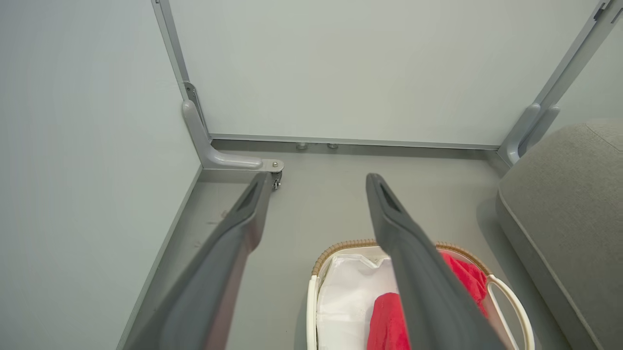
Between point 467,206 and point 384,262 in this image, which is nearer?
point 384,262

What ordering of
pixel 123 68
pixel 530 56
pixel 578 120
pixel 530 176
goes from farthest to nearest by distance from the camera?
pixel 578 120 → pixel 530 56 → pixel 530 176 → pixel 123 68

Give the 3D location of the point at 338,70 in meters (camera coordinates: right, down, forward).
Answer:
(0.062, -0.237, 0.584)

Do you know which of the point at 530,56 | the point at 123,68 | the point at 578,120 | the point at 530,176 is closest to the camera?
the point at 123,68

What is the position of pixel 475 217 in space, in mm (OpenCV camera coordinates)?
(442, 138, 641)

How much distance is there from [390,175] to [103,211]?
26.48 inches

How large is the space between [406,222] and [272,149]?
736mm

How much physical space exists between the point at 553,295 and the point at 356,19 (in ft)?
2.196

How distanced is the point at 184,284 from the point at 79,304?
13.49 inches

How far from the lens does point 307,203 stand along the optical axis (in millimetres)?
639

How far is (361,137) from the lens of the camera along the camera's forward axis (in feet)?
2.382

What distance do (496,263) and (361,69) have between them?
0.565m

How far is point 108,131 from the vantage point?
304 millimetres

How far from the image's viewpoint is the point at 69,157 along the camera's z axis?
250 mm

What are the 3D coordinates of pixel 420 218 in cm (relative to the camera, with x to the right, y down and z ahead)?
(28.4, 13.6, 62.6)

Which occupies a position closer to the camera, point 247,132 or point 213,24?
point 213,24

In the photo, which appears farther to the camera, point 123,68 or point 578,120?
point 578,120

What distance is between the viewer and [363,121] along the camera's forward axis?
689mm

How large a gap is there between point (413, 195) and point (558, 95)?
19.52 inches

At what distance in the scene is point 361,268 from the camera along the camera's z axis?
41.9 centimetres

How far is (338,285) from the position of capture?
1.341 ft

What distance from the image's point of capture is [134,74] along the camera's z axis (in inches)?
13.65

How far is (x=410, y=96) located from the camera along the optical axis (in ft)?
2.096
